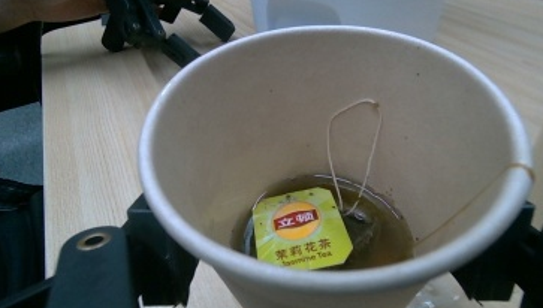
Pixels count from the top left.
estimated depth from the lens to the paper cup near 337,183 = 137 millimeters.
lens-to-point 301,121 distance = 119 millimeters.
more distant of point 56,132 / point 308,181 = Point 56,132.
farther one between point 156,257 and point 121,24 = Point 121,24.
